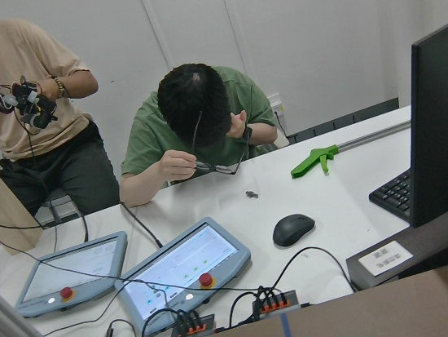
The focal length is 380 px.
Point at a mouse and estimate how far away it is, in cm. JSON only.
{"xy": [292, 228], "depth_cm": 87.8}
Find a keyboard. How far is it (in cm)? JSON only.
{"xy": [392, 196], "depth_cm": 86.9}
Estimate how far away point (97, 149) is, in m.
1.580
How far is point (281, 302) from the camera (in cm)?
72.5
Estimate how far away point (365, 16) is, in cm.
219.5
